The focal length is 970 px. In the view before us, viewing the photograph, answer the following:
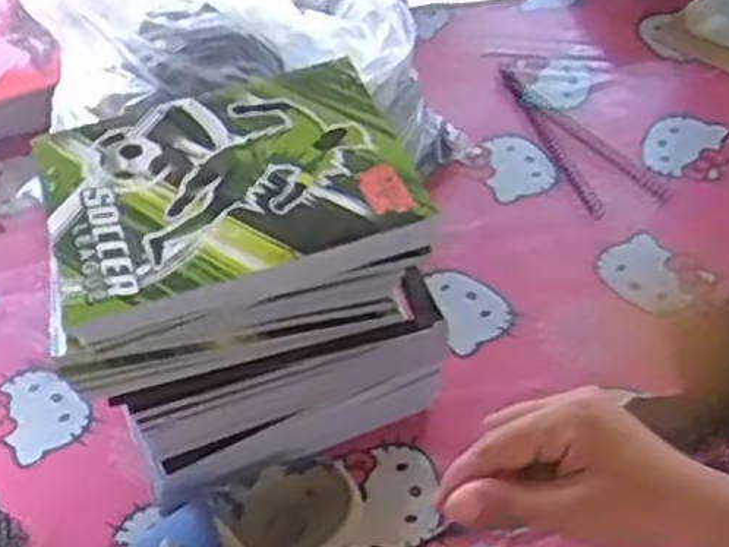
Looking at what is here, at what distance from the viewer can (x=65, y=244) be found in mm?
512

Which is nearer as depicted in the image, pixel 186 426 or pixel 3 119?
pixel 186 426

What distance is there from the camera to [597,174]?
825 mm

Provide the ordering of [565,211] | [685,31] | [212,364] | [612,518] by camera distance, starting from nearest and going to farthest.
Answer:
1. [612,518]
2. [212,364]
3. [565,211]
4. [685,31]

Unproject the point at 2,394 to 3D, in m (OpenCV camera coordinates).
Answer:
(-0.267, 0.089, 0.703)

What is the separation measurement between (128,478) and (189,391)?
123 mm

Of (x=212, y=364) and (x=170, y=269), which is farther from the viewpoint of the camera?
(x=212, y=364)

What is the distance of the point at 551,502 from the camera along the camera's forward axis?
0.422 metres

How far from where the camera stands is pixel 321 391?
2.009 ft

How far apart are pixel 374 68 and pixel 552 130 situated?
0.252 meters

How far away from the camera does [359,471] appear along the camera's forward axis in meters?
0.649

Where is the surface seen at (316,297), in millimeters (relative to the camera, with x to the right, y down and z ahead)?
(-27, 14, 549)

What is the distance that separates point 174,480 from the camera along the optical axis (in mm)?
599

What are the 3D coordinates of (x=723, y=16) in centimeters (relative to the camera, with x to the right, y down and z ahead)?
(34.1, -24.3, 93.5)

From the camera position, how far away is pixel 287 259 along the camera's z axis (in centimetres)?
49.9

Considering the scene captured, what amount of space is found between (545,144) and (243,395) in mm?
402

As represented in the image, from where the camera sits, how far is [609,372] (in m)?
0.683

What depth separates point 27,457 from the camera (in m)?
0.671

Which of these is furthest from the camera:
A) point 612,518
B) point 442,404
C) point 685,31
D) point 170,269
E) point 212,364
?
point 685,31

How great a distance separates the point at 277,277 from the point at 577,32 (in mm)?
558

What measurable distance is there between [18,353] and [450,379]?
0.327 metres

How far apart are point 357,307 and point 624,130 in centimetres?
41.0

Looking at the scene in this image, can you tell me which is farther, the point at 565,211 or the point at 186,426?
the point at 565,211
